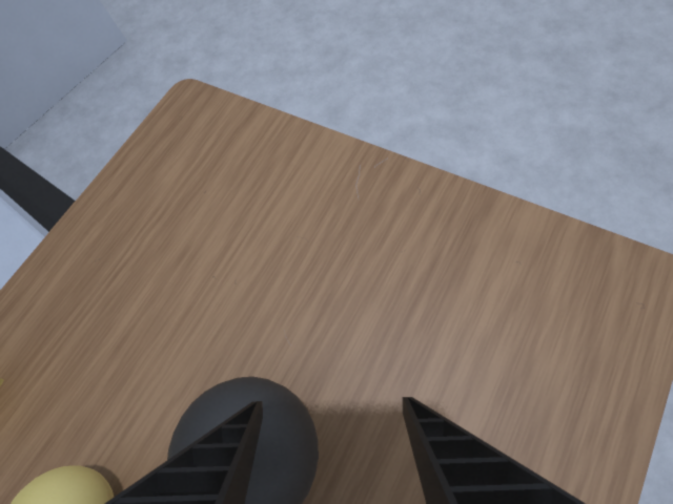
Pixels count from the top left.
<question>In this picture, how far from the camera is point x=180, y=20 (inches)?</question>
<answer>It's roughly 52.2 inches from the lens.</answer>
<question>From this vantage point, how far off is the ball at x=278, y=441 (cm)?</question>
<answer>About 14.7 centimetres.</answer>
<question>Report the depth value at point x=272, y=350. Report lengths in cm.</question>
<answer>Point x=272, y=350 sits about 21.2 centimetres away.</answer>
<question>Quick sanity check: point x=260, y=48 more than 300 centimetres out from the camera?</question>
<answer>Nope.</answer>
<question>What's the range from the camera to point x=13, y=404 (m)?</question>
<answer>About 0.219 metres from the camera.</answer>
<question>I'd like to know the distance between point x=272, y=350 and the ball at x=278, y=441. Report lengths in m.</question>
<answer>The distance is about 0.068 metres.</answer>
